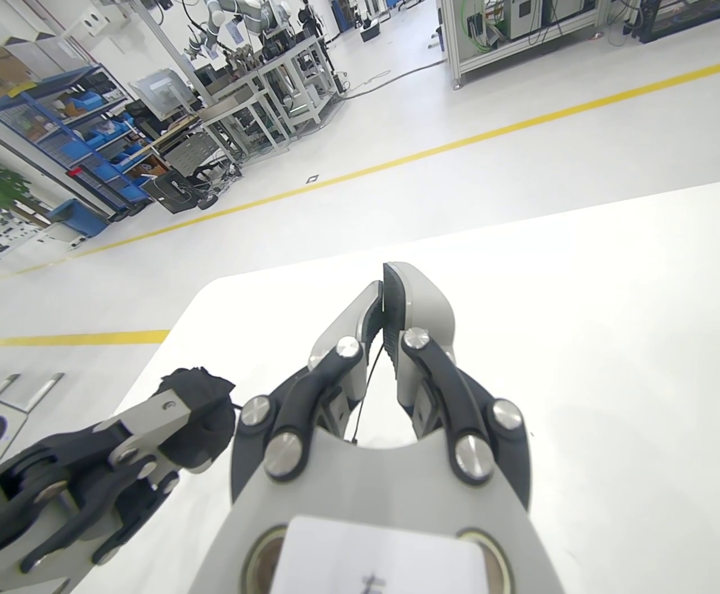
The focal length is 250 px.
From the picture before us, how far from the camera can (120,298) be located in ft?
7.35

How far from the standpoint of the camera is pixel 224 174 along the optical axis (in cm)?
335.3

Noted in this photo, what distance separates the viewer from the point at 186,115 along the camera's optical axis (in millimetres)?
3182

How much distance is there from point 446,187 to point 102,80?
209.91 inches

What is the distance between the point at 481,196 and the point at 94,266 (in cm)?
438.2

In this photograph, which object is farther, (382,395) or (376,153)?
(376,153)

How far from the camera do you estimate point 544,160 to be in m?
1.40

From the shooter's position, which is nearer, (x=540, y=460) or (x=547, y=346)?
(x=540, y=460)

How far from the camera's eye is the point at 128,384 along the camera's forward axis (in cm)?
149.7

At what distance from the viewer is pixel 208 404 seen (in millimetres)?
151

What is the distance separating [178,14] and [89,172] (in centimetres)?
246.9

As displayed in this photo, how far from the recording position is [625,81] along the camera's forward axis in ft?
5.13

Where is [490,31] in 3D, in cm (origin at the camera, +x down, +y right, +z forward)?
(-215.0, 94.9, 219.4)

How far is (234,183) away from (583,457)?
3.82 meters

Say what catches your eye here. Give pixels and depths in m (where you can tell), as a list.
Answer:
- thin black zip tie (369,377)
- metal-framed workbench (269,73): 3.133 m

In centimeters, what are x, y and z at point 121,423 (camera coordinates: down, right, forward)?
(7.3, -13.1, 12.6)

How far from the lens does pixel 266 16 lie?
2.73 metres

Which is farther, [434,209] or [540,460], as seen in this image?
[434,209]
